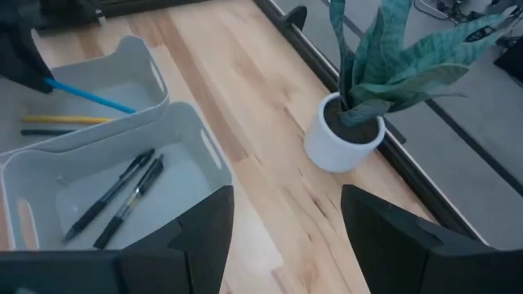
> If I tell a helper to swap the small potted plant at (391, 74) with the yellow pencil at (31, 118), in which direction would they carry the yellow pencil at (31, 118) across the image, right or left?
right
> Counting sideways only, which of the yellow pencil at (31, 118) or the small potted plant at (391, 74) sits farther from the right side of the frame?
the yellow pencil
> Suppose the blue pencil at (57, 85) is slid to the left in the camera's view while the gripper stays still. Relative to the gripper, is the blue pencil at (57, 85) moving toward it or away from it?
away from it
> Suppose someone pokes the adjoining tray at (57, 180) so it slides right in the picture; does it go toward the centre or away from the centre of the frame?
toward the centre
